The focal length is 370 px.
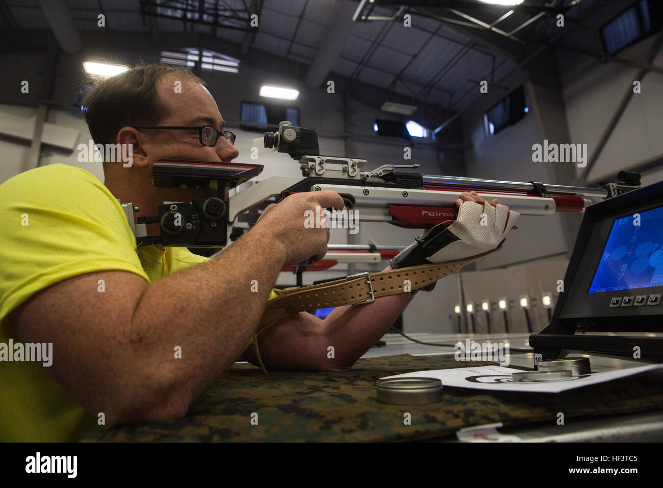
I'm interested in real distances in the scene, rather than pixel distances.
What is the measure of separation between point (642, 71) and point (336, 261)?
520cm

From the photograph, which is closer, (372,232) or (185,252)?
(185,252)

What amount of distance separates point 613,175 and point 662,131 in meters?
0.77

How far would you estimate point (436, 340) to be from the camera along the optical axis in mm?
2416

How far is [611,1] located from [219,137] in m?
6.91

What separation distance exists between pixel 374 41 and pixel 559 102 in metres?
3.33

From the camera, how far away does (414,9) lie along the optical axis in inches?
216

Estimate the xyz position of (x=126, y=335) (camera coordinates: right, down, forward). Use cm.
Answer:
(-25, 11, 45)

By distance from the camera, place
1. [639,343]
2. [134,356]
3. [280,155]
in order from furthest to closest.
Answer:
[280,155]
[639,343]
[134,356]

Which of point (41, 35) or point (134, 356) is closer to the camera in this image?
point (134, 356)

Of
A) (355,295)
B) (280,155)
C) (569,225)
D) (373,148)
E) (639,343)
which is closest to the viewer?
(639,343)

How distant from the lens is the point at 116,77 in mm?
1014

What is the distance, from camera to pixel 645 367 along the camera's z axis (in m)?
0.58

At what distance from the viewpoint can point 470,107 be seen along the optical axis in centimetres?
812

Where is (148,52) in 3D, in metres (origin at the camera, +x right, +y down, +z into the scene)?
(-3.33, -3.48, 6.73)

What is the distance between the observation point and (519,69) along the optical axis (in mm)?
6656

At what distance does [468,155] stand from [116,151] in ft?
27.7

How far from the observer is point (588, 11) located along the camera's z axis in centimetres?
565

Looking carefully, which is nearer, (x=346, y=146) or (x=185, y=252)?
(x=185, y=252)

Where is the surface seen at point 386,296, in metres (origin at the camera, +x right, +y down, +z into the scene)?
(0.15, 0.15, 1.03)

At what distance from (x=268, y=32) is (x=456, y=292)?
6119 mm

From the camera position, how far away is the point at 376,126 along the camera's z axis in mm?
8039

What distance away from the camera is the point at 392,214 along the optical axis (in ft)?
3.84
